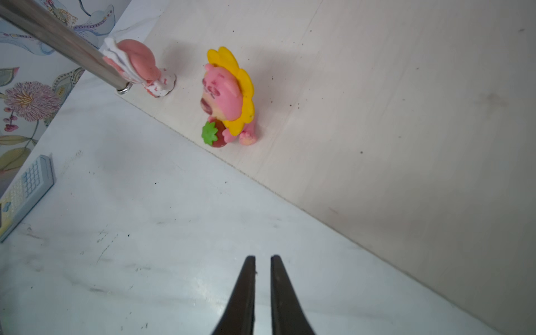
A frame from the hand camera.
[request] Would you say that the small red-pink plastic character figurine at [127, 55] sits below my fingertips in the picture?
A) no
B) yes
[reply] A
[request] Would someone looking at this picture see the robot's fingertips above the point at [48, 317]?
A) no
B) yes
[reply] B
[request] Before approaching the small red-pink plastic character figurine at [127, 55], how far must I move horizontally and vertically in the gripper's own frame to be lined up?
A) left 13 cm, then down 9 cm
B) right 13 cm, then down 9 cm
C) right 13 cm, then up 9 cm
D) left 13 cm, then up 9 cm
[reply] D
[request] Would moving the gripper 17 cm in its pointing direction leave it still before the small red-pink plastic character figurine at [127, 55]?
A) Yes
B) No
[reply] B
